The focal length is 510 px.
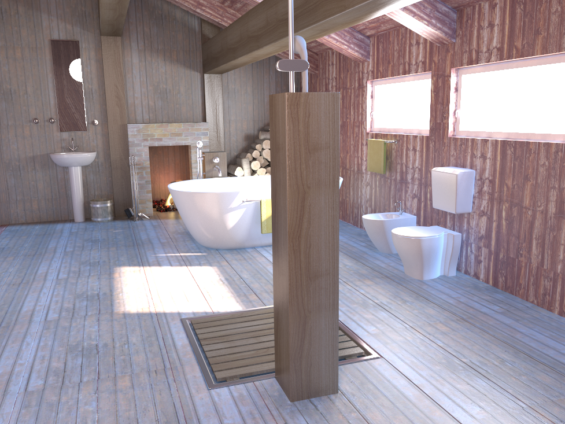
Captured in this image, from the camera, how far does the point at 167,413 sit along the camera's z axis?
242cm

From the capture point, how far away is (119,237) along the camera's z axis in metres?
6.03

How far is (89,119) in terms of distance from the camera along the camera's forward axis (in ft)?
23.1

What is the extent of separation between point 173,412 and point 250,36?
3.69 m

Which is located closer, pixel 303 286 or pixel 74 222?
pixel 303 286

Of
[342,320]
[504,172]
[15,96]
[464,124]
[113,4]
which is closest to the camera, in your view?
[342,320]

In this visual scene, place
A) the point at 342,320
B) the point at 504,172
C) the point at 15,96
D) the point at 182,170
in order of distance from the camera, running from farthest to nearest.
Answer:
the point at 182,170 → the point at 15,96 → the point at 504,172 → the point at 342,320

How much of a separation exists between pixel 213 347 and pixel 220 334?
0.63 feet

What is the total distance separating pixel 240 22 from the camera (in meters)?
5.30

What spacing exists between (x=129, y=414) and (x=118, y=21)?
4.75 meters

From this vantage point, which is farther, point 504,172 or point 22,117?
point 22,117

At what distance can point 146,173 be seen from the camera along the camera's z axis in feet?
23.6

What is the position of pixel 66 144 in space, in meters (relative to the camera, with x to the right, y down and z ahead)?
(-2.96, -0.92, 6.98)

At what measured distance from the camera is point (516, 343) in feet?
10.2

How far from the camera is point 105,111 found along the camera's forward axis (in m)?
7.08

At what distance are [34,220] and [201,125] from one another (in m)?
2.64

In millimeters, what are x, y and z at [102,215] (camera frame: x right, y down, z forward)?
(-2432, 47, 6908)

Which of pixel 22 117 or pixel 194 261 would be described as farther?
pixel 22 117

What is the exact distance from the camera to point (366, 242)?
5.61 meters

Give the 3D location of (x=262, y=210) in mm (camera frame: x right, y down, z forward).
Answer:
(-198, -17, 5152)

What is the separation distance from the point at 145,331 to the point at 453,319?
2066 mm

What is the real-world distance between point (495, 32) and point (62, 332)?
3.78 metres

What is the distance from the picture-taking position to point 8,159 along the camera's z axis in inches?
267
